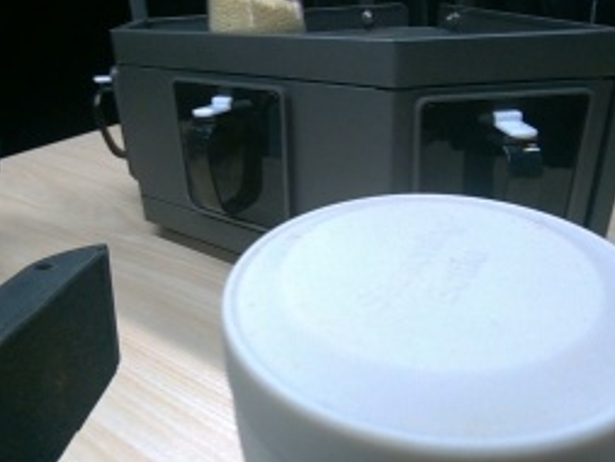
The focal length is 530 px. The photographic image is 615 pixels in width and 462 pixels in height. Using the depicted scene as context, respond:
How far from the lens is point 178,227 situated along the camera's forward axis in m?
0.412

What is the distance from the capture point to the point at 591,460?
61 millimetres

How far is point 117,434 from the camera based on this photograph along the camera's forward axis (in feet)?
0.819

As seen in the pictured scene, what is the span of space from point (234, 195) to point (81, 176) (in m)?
0.303

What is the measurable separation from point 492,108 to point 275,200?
137 mm

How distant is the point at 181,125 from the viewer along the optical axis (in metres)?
0.369

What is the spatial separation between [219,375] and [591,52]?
26.2 centimetres

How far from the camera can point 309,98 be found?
286mm

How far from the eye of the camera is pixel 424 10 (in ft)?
5.696

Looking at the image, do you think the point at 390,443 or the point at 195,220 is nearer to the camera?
the point at 390,443

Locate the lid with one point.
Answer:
[450,302]

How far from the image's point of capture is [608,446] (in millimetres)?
61

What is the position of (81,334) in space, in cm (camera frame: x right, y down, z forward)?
(-3.4, 1.6, 8.1)

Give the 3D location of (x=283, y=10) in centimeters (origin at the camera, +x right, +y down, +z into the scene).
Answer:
(-1.5, -14.0, 33.7)

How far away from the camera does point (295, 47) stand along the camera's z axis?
281 mm

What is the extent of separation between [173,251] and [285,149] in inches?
5.92

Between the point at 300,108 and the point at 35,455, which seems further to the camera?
the point at 300,108

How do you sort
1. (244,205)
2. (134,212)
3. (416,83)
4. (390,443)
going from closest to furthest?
(390,443) < (416,83) < (244,205) < (134,212)
